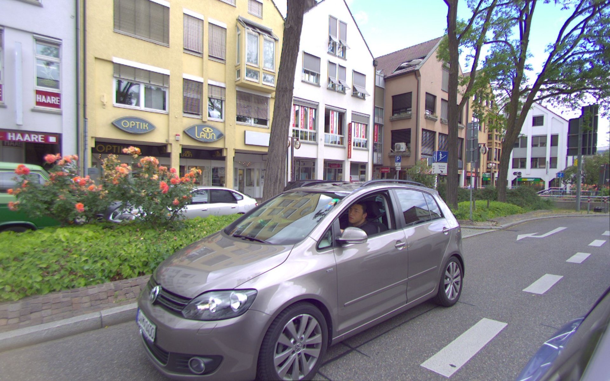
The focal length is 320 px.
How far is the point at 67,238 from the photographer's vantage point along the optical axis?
4696 millimetres

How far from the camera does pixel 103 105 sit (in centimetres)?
1464

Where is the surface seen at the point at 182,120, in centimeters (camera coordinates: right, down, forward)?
(-639, -345, 1704)

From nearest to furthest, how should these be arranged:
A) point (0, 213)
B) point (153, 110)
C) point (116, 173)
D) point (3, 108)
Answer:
point (116, 173) < point (0, 213) < point (3, 108) < point (153, 110)

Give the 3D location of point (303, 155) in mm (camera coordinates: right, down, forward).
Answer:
(159, -2183, 22748)

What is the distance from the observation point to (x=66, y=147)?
539 inches

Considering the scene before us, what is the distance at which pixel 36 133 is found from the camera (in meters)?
13.7

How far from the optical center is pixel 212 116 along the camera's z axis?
18179 mm

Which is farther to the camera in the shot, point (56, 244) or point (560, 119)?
point (560, 119)

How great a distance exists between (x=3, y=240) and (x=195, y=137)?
524 inches

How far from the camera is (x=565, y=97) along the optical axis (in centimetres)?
1842

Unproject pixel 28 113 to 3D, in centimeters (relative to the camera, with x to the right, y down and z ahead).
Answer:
(-1114, -289, 1289)

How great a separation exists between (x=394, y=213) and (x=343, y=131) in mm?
22919

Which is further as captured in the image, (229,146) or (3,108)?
(229,146)

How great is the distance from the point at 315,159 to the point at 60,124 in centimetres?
1543

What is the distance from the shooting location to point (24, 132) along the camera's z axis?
12865 millimetres

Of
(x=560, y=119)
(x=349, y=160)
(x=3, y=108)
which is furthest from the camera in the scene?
(x=560, y=119)

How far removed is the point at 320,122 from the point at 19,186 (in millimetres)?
20003

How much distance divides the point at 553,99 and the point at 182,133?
70.7ft

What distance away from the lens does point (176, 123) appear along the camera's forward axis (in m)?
16.7

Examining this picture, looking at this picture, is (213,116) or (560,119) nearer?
(213,116)

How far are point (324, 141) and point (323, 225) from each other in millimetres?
23320

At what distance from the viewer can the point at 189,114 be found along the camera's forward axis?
17.3 m
